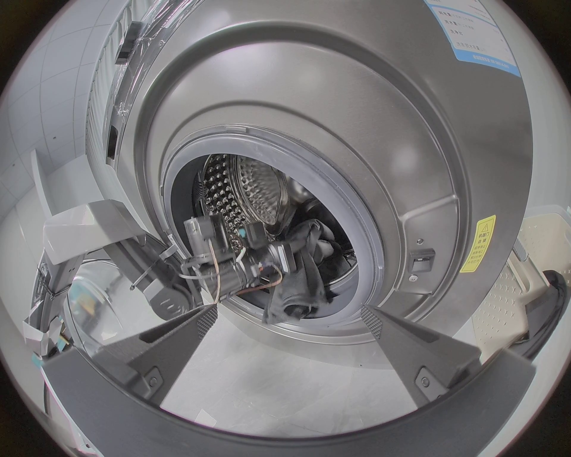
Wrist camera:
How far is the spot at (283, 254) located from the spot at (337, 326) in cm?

About 16.4 cm.

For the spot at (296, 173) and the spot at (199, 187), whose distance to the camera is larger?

The spot at (199, 187).

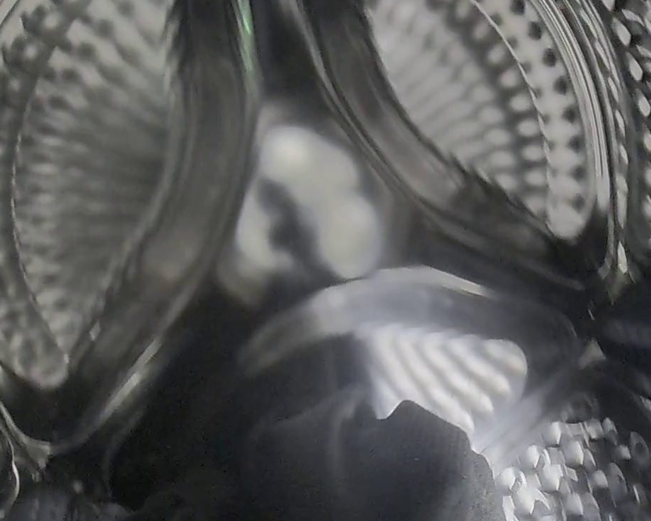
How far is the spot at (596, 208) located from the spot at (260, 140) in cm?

About 25.3 cm.

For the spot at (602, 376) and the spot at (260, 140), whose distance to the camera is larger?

The spot at (602, 376).

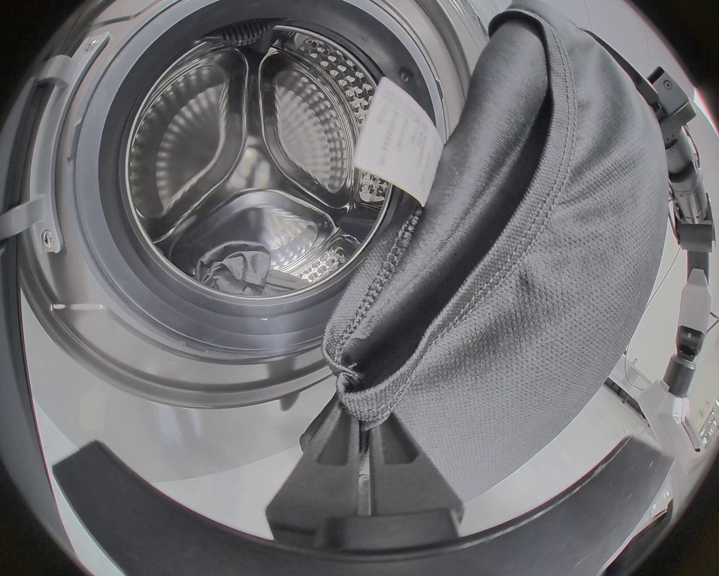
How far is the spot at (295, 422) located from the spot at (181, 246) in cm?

About 37.5 cm.

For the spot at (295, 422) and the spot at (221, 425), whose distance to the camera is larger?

The spot at (295, 422).

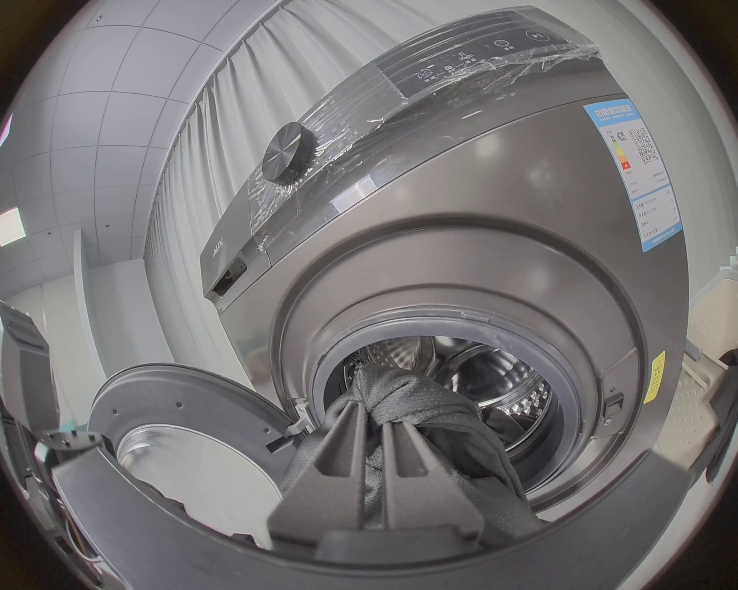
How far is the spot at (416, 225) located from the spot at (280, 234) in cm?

About 13.2 cm.

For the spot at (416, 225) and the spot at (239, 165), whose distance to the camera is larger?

The spot at (239, 165).

